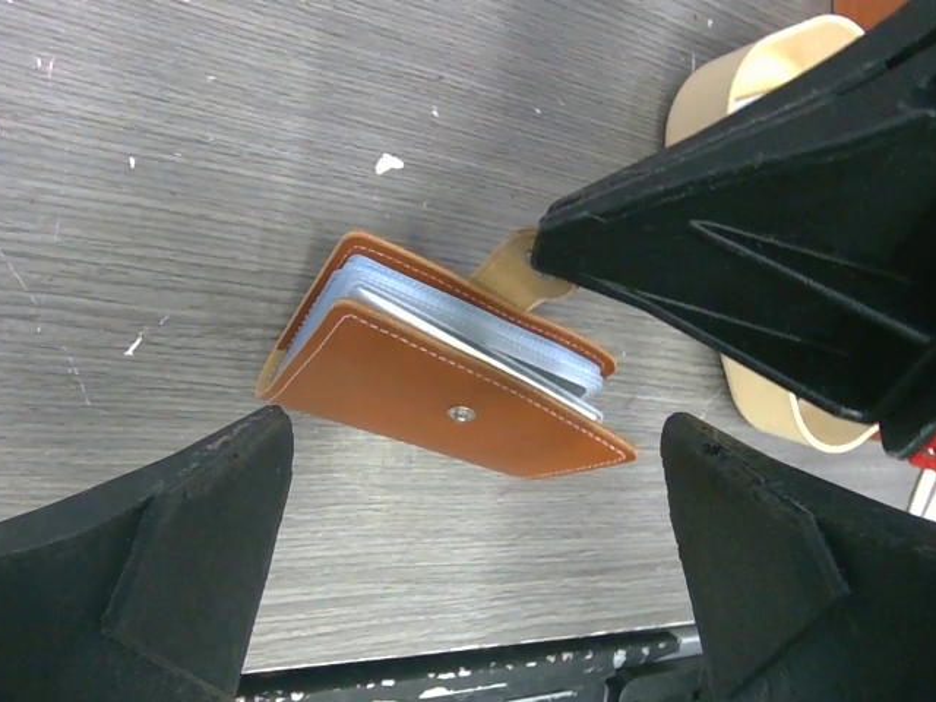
- Estimate the straight-line distance from the gripper tips to the brown card holder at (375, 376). Report lengths in cm.
- 4.0 cm
